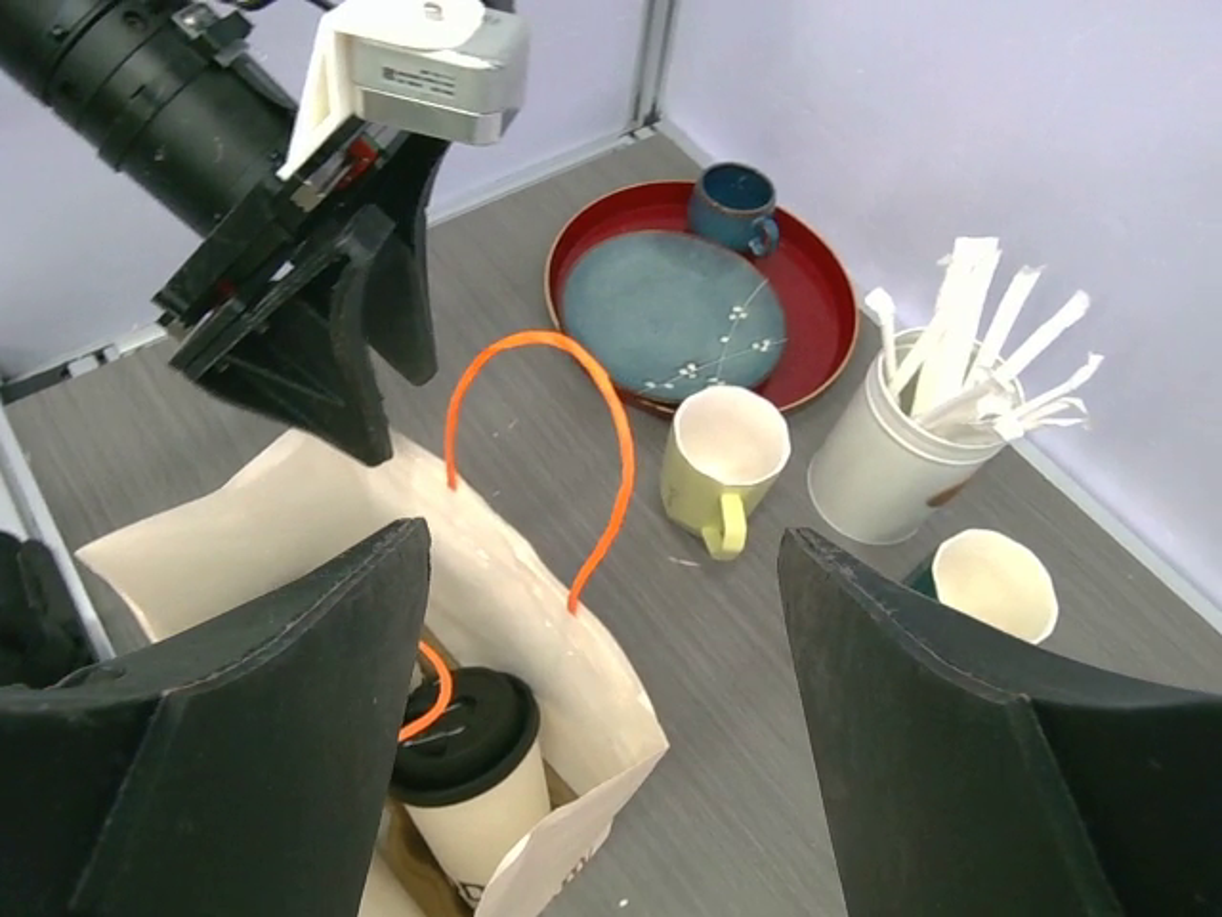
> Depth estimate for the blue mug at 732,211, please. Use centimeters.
About 70.9 centimeters
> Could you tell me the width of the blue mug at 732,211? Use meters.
About 0.088 meters
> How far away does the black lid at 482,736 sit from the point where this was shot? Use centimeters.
About 38.0 centimeters
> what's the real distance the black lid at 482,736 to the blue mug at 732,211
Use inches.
About 20.9 inches
